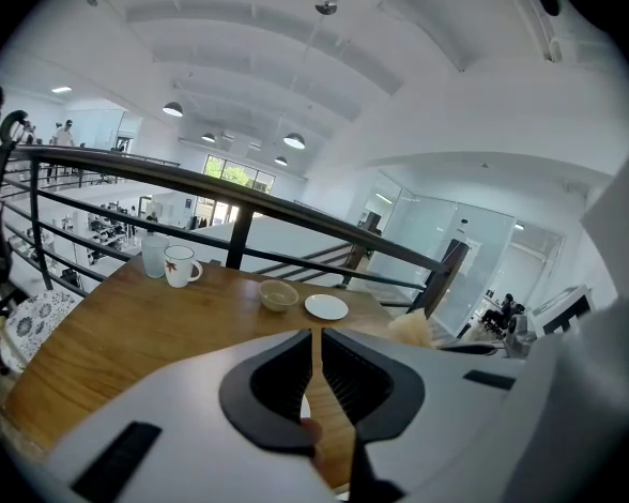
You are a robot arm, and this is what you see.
i need the depth for point (328,117)
Answer in cm.
Answer:
About 320.8 centimetres
depth of point (301,184) relative to point (428,263), how much more
Answer in cm.
Answer:
About 430.3 centimetres
Which one's nearer, point (349,153) or point (284,203)?
Answer:
Point (284,203)
For this image, determine the depth of point (239,261). Answer in cm.
Answer:
About 61.3 centimetres
